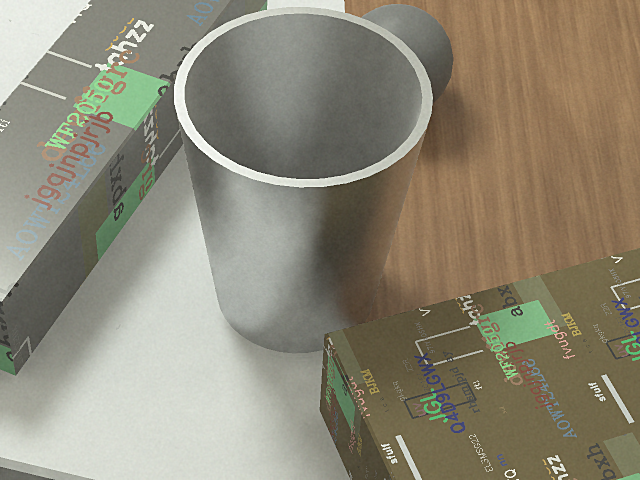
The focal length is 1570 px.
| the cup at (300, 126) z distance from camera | 19.6 inches |
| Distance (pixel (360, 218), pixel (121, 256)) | 4.4 inches |
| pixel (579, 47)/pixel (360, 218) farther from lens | Pixel (579, 47) |
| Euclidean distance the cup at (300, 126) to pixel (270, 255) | 2.4 inches |
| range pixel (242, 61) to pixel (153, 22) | 3.2 inches |
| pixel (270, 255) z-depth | 17.8 inches |
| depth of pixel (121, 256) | 20.5 inches |
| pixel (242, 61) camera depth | 18.6 inches |
